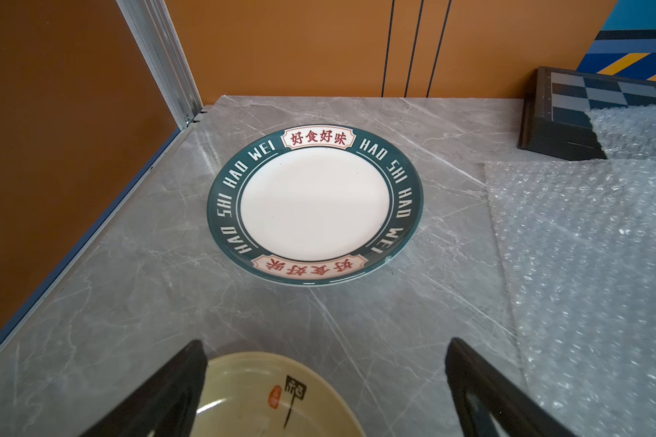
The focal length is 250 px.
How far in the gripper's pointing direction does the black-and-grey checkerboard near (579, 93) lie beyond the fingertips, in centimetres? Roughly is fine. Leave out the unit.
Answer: 27
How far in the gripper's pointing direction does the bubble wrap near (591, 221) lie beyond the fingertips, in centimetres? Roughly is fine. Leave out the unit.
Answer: 13
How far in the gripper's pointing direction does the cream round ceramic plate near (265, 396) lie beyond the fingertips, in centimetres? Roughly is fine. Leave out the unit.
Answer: 2
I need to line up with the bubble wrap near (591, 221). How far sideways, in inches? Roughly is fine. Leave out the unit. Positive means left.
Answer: -9
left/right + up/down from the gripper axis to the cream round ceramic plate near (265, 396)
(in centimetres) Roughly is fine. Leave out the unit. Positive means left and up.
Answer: 4, -7
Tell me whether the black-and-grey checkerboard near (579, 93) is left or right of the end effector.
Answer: right
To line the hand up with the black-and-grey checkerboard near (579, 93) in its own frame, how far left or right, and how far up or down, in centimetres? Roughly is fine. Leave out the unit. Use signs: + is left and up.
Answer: -31, 7
